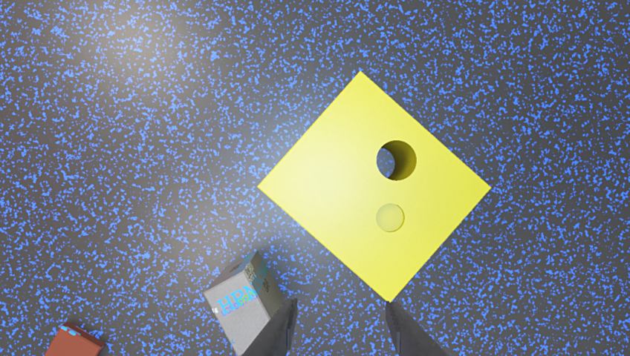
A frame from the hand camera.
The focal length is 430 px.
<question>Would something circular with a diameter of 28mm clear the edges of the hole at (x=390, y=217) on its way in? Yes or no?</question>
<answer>No.</answer>
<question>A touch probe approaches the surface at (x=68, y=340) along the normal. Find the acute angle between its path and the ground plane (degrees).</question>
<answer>90</answer>
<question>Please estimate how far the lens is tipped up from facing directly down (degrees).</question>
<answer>1</answer>
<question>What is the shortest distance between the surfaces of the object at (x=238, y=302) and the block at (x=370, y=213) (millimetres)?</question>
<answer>35</answer>
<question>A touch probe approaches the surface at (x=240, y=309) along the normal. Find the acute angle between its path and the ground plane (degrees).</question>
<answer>90</answer>
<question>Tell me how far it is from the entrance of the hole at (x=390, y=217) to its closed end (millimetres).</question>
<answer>4</answer>
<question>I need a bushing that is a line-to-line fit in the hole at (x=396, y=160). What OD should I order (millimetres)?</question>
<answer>21</answer>
